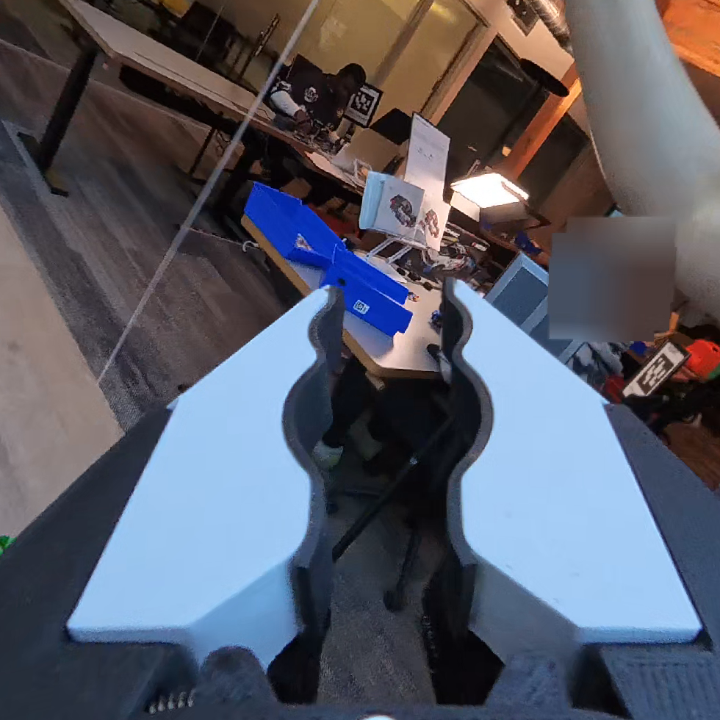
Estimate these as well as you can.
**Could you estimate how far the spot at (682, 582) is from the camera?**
approximately 66 mm

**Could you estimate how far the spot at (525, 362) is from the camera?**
approximately 102 mm

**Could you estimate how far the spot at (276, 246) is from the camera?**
approximately 1797 mm

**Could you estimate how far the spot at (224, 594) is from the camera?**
approximately 69 mm

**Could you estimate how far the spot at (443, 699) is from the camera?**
approximately 1157 mm

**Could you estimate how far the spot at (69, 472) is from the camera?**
approximately 1621 mm

